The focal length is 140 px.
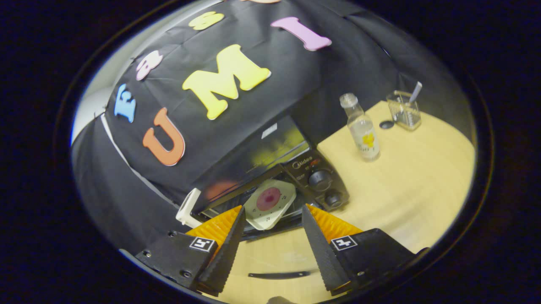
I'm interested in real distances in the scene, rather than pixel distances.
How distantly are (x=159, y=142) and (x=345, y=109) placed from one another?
87.1 cm

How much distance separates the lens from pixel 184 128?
0.57 meters

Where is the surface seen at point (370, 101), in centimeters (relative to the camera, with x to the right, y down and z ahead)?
(48.5, -30.3, 47.3)

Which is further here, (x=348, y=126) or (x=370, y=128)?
(x=348, y=126)

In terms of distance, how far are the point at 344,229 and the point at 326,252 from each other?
32 mm

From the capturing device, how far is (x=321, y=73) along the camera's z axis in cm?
44.2

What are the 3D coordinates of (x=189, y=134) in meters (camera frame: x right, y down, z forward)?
(-0.408, -0.124, 0.584)

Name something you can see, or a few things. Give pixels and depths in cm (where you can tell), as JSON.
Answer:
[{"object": "plate", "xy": [270, 202]}, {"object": "spoon", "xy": [416, 92]}, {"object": "oven", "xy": [262, 147], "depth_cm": 28.4}, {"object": "clear bottle", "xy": [362, 131]}]

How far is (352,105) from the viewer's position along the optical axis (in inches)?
8.88

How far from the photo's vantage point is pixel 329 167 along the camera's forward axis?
182 millimetres

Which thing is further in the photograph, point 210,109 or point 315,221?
point 210,109

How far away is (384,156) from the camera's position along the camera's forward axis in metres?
0.26

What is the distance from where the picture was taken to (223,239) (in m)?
0.08

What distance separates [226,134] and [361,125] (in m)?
0.53

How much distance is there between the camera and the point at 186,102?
51.9 cm

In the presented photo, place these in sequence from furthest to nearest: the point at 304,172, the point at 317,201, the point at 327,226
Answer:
the point at 317,201 → the point at 304,172 → the point at 327,226

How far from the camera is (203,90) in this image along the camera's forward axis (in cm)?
49.4

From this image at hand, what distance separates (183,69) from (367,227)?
933 mm
